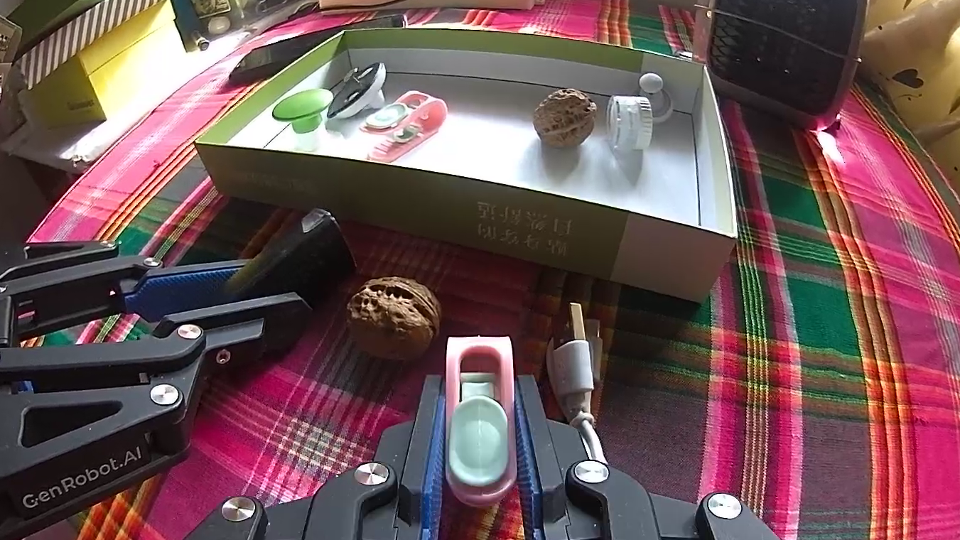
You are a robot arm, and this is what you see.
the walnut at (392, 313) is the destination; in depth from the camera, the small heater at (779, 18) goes closer
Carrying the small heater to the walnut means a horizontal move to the left in the frame.
